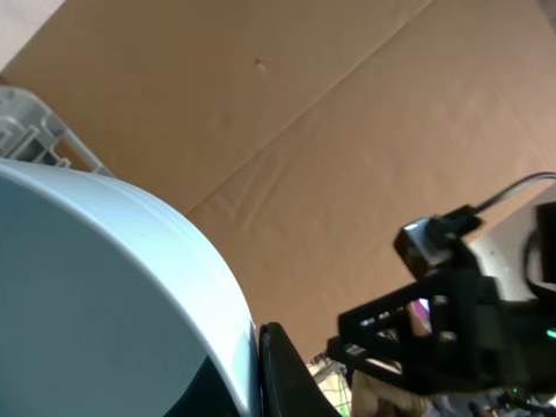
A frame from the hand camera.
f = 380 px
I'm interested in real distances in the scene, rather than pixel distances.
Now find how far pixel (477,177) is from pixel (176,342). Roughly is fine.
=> The distance is about 29 inches.
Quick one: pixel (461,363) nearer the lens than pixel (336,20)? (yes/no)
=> yes
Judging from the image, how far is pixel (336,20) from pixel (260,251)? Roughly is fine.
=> approx 17 inches
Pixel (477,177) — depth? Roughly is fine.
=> It's about 28 inches away.
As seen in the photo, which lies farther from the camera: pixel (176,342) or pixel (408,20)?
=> Pixel (408,20) is further.
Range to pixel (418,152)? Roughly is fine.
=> 28 inches from the camera.
